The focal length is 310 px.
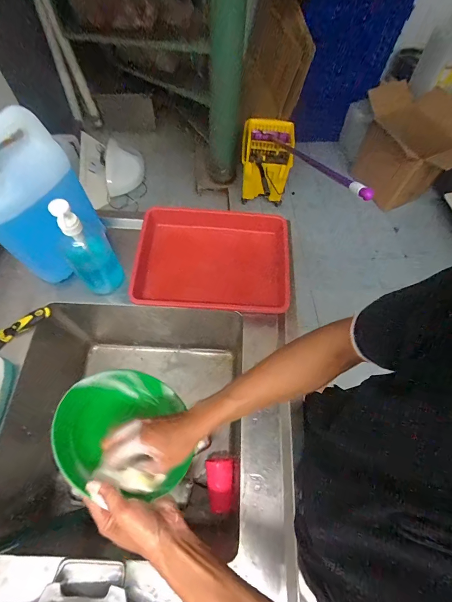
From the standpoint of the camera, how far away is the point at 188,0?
3.927 ft

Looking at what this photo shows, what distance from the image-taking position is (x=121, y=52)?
157.3cm

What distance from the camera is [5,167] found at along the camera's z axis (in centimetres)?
51.6

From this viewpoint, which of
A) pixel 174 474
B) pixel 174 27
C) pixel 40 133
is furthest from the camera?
pixel 174 27

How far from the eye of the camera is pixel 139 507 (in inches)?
15.12

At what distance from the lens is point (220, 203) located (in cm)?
207.0

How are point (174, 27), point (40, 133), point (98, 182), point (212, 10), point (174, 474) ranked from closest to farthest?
1. point (174, 474)
2. point (40, 133)
3. point (212, 10)
4. point (174, 27)
5. point (98, 182)

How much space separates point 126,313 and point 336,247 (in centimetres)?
127.9

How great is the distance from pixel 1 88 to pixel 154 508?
80.05 inches

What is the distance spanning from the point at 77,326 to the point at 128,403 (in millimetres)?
382

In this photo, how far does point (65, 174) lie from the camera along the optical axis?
24.00 inches

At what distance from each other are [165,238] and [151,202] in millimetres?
1411

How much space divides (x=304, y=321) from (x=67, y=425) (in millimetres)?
1419

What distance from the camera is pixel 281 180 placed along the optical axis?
1.712m

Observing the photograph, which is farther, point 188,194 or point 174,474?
point 188,194

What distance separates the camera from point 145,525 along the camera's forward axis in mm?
369

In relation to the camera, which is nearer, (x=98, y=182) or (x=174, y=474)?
(x=174, y=474)

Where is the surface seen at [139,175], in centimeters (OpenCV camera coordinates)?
(-56.5, -82.0, 201.2)

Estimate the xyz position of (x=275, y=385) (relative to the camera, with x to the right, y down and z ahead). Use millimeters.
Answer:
(70, 119, 434)

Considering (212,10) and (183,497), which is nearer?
(183,497)

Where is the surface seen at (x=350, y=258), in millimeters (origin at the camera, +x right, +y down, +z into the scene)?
(735, -248, 1819)

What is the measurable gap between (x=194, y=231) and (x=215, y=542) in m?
0.734

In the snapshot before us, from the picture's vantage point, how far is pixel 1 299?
2.307 feet
